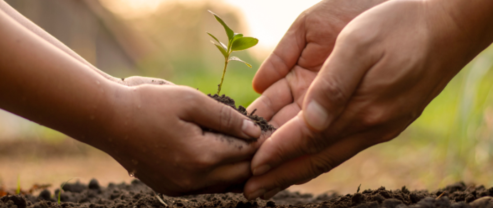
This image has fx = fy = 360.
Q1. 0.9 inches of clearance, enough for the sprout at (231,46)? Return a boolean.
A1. False

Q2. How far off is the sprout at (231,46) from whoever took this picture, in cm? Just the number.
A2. 35.6

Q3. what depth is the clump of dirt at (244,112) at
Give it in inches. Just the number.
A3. 12.8

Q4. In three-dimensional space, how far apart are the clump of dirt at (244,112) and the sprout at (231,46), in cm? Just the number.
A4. 7.2

